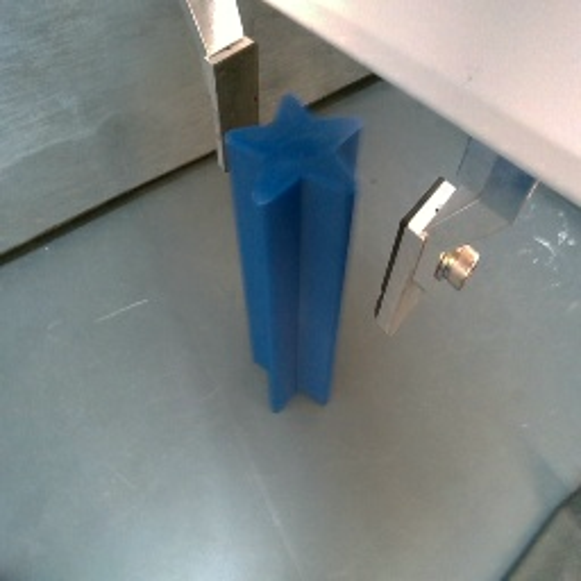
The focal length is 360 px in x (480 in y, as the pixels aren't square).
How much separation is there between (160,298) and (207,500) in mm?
93

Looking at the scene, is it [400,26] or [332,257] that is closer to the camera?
[400,26]

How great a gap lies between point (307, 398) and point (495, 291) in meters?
0.122

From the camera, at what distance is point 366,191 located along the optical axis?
0.822 ft

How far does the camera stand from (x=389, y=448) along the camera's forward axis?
0.164 meters

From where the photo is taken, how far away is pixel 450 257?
10.1 centimetres

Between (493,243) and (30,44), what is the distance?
0.302 m

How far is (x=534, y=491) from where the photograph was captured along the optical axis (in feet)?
0.504

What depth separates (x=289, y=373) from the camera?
161 millimetres

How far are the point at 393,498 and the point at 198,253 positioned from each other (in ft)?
0.495

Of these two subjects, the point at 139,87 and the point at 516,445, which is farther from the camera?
the point at 139,87

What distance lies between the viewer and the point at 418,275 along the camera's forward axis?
0.358ft

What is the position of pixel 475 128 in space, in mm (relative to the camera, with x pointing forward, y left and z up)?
(65, -36, 23)

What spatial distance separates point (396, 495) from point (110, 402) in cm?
14.0

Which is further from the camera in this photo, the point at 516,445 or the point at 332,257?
the point at 516,445

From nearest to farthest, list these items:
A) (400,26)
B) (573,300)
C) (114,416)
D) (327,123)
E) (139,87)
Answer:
(400,26) < (327,123) < (114,416) < (573,300) < (139,87)

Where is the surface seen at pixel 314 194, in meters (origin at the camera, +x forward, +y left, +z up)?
(0.103, -0.009, 0.022)

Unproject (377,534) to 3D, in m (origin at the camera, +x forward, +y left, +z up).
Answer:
(0.147, -0.039, -0.075)

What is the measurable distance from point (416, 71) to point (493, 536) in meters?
0.146

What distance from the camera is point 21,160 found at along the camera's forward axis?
0.218 metres

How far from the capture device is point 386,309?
0.411 ft

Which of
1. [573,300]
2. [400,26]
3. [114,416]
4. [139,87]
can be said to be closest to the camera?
[400,26]

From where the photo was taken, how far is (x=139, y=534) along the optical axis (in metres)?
0.148
